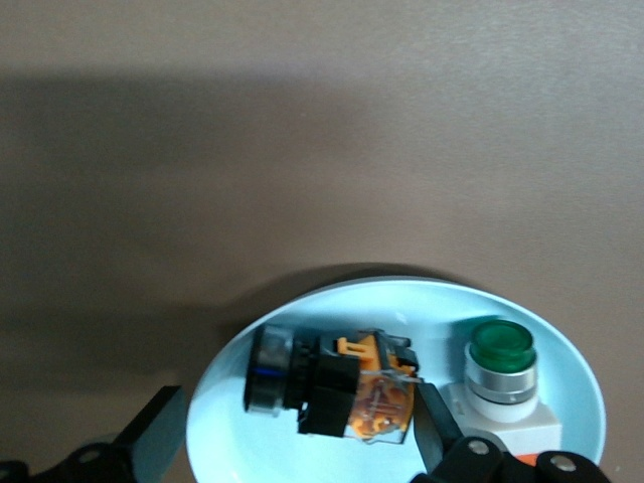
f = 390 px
How big is the gap between the gripper tips and the blue plate located at column 562, row 352, in centimeters? Answer: Roughly 10.7 centimetres.
How big is the gap between the gripper tips and the orange switch located at column 332, row 386, in centimeters? Answer: Roughly 3.3 centimetres.
